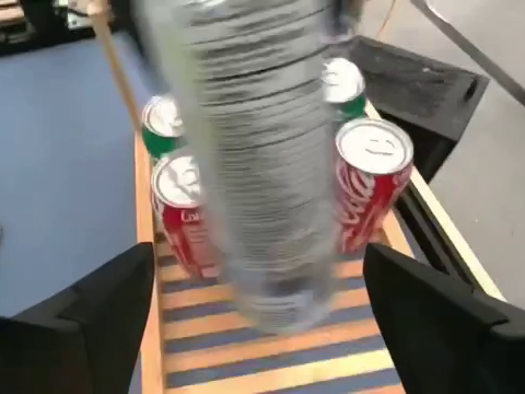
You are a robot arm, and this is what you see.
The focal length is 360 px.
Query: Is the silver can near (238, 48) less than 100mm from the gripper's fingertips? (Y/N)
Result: Y.
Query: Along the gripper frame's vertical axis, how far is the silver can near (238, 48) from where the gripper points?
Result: Up by 60mm.
